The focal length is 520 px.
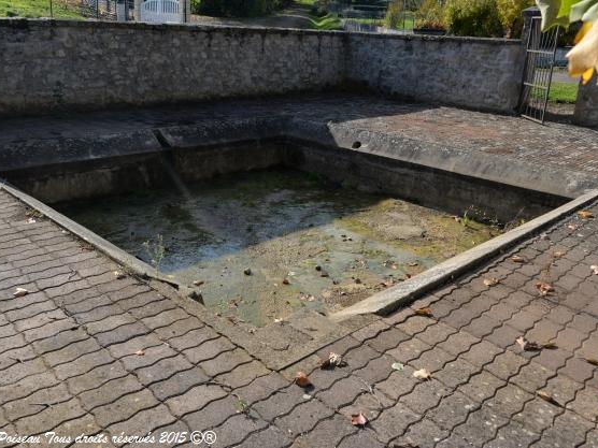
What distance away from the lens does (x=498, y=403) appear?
3.08m

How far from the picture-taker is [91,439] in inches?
101

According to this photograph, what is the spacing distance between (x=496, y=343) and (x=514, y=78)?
33.8 ft

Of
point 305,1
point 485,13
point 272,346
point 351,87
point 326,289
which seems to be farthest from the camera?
point 305,1

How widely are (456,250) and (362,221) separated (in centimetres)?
163

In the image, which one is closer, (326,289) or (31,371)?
(31,371)

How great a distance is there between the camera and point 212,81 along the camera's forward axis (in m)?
12.4

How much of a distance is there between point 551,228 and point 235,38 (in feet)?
30.3

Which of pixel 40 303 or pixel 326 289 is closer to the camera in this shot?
pixel 40 303

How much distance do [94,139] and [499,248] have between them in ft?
21.7

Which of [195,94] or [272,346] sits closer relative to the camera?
[272,346]

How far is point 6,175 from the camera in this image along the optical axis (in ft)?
24.5

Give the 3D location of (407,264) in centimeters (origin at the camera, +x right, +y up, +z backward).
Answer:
(142, -54, -688)

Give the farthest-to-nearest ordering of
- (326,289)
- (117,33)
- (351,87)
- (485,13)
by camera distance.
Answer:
(485,13), (351,87), (117,33), (326,289)

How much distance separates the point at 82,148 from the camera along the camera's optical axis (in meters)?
8.39

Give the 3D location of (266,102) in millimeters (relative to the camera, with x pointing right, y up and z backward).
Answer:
(-826, 3053, -13028)

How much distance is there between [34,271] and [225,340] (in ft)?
6.33

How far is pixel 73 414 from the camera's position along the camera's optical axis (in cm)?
272

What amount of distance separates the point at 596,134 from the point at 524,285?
7843 millimetres

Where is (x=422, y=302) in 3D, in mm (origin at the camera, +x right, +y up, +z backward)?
(989, -631, -4209)

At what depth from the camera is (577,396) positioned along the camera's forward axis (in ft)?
10.5

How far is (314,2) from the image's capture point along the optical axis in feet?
166

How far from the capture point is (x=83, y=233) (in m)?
5.04
